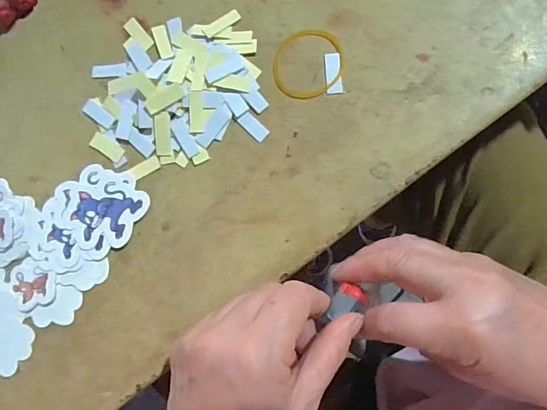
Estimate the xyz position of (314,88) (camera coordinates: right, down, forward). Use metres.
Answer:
(0.028, -0.080, 0.275)

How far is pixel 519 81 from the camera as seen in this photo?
0.243 metres

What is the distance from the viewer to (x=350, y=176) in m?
0.264

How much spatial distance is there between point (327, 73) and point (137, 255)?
18.5cm

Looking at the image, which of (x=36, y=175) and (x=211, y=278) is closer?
(x=211, y=278)

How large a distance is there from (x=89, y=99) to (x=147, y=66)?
0.178ft

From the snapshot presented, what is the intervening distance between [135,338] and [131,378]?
0.089 feet

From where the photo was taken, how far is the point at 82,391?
295 mm

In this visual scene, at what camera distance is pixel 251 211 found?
10.99 inches

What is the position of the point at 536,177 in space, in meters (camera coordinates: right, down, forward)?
(0.235, -0.024, 0.344)

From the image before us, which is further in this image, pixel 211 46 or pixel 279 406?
pixel 211 46

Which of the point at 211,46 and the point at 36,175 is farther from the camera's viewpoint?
the point at 36,175

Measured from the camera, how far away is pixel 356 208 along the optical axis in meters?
0.262

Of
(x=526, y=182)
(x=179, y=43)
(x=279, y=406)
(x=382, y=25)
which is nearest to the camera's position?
(x=279, y=406)

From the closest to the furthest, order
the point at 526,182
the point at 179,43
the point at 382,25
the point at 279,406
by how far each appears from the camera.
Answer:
the point at 279,406 < the point at 382,25 < the point at 179,43 < the point at 526,182

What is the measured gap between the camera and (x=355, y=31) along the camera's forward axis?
0.271 metres

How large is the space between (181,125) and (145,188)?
5.2cm

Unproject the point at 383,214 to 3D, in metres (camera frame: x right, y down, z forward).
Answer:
(0.122, 0.010, 0.433)

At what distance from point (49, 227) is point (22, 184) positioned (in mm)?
43

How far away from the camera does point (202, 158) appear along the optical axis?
11.34 inches

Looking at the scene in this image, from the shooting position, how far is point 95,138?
12.05 inches

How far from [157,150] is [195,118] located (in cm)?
3.7

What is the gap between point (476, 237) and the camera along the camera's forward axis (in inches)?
14.55
